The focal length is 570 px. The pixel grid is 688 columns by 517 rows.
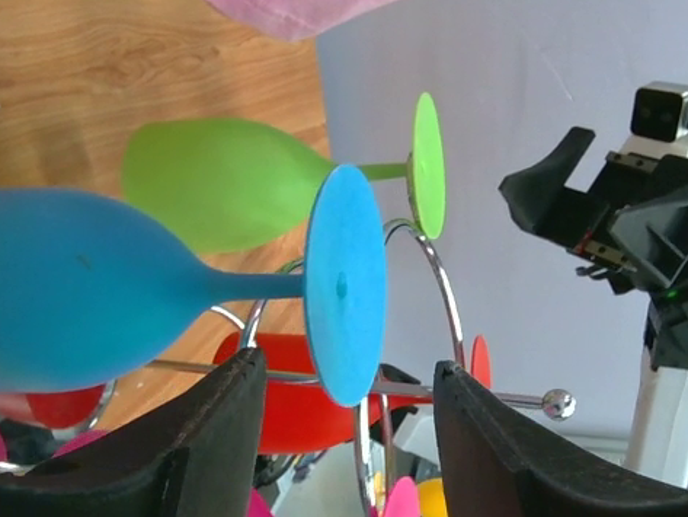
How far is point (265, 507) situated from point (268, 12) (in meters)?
0.245

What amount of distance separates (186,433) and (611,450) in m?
0.979

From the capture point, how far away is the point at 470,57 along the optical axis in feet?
2.589

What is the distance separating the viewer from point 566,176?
48.1cm

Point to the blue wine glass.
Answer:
(34, 291)

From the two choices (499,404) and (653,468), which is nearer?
(499,404)

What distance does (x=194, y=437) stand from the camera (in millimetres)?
85

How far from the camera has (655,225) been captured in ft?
1.278

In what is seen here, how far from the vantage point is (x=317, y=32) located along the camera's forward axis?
12.61 inches

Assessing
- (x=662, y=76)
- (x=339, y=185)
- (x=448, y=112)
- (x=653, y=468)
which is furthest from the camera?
(x=448, y=112)

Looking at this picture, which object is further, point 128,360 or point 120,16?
point 120,16

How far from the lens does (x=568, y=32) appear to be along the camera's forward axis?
73.9cm

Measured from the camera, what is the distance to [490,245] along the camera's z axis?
87.4 cm

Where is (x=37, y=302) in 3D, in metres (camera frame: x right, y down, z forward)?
(-0.101, 0.014, 0.186)

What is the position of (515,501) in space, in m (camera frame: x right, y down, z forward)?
(0.021, 0.030, 0.068)

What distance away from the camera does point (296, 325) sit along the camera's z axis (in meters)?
0.716

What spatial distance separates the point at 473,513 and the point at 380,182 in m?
0.822

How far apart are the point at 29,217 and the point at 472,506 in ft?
0.574
